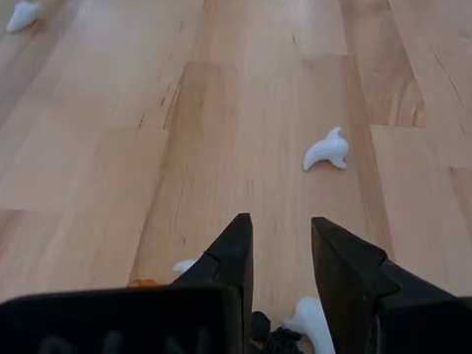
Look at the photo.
Suppose someone at the camera is told the white ghost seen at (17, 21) is leftward of the white toy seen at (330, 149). Were they told the truth?
yes

Which one, the white toy or the white ghost, is not the leftmost of the two?
the white toy

Suppose the wrist-camera picture is spun 180 degrees. Of the white toy or the white ghost, which ends up closer to the image's top?
the white toy

